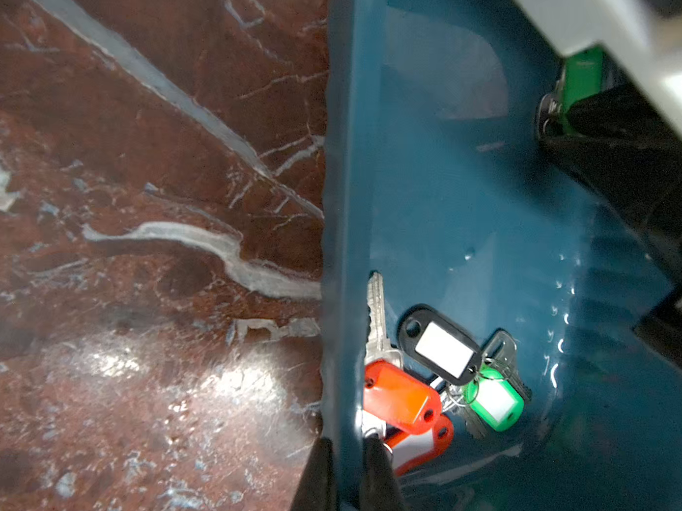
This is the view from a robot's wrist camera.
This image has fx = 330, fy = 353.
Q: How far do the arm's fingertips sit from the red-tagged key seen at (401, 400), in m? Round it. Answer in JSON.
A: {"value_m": 0.05}
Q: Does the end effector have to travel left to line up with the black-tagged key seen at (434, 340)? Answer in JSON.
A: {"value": false}
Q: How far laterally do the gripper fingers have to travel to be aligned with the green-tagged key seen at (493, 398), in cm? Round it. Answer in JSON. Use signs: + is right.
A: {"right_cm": 7}
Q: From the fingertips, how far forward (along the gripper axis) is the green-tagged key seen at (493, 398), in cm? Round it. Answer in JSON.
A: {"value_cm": 6}
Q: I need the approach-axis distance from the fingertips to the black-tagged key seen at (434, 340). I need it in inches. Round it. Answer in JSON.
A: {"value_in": 2}
